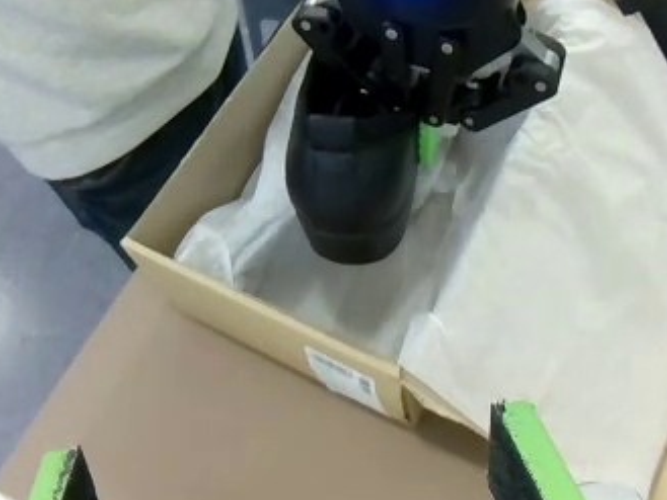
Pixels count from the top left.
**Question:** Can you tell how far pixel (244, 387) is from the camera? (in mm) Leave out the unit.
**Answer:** 550

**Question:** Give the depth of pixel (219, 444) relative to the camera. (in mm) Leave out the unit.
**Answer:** 531

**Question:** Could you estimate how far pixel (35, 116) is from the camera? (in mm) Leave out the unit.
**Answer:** 655

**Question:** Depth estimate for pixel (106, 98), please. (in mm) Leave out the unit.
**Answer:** 683

